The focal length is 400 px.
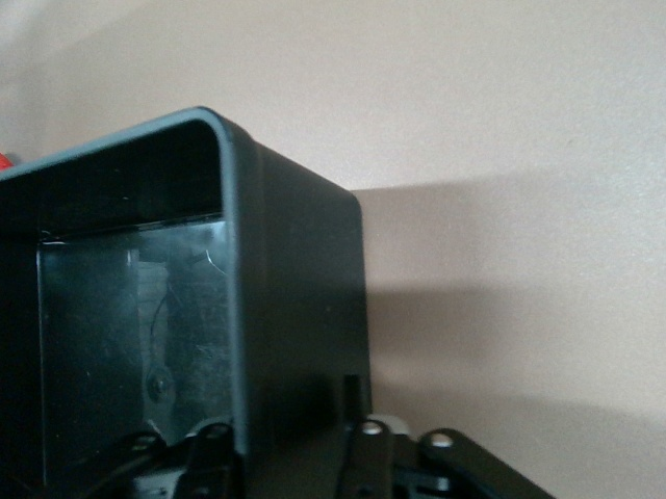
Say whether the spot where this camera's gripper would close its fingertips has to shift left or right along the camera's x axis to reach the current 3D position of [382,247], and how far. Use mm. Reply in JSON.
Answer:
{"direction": "right", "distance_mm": 34}

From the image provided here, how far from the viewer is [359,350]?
0.179m

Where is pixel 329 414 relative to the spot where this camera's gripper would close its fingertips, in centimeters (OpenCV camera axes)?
(0.9, -0.2, -2.1)

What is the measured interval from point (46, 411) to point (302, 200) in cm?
33.1

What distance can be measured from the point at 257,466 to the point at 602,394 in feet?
0.432

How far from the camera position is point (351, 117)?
20.4 centimetres

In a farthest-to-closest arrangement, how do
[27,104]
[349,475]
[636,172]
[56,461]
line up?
1. [27,104]
2. [56,461]
3. [636,172]
4. [349,475]

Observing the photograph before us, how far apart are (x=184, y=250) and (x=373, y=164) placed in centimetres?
13.2

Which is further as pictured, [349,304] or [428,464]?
[349,304]

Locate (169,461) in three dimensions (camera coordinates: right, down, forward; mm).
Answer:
(-45, 57, 108)

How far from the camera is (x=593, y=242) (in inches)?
6.07

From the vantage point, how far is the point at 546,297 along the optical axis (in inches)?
6.37

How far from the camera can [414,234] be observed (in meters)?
0.188

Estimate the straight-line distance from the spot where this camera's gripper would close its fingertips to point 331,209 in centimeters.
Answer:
7.7

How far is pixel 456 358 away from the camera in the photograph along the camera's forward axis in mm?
179

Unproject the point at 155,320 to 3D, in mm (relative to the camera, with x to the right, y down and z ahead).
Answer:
(-120, 46, 267)

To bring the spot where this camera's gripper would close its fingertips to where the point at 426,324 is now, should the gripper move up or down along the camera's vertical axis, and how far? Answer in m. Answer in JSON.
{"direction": "up", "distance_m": 0.026}

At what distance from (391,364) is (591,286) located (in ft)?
0.299

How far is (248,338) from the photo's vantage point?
3.98 inches

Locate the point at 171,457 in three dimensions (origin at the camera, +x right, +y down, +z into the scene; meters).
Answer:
(-0.045, 0.057, 0.109)

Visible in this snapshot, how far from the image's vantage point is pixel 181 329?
0.837ft

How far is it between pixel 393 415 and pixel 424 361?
0.103ft

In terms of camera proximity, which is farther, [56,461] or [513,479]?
[56,461]

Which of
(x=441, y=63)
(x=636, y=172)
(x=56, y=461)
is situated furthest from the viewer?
(x=56, y=461)

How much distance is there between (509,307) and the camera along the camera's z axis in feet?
0.552

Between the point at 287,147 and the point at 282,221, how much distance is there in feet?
0.361

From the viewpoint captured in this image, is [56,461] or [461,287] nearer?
[461,287]
